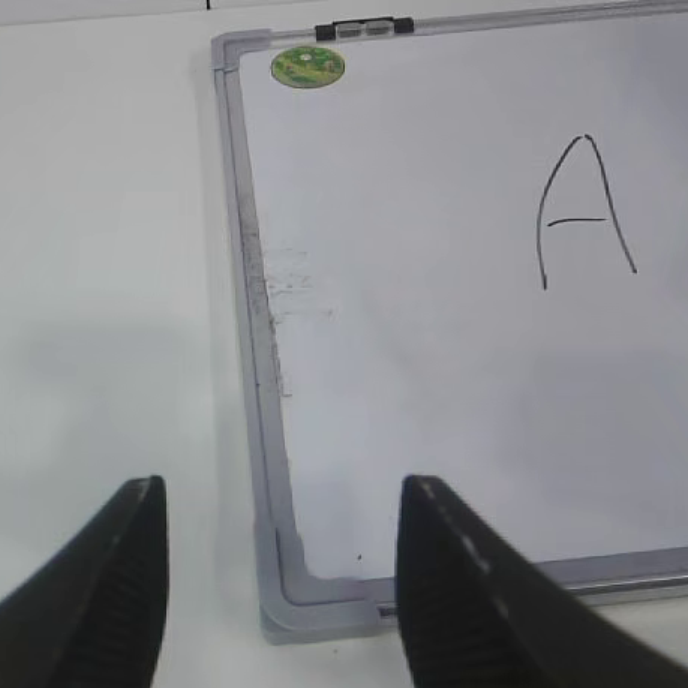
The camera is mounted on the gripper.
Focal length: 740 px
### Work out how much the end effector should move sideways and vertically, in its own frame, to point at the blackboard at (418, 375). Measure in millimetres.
It's 72 mm right and 80 mm down in the gripper's frame.

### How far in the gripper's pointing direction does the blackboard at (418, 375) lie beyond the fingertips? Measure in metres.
0.240 m from the fingertips.

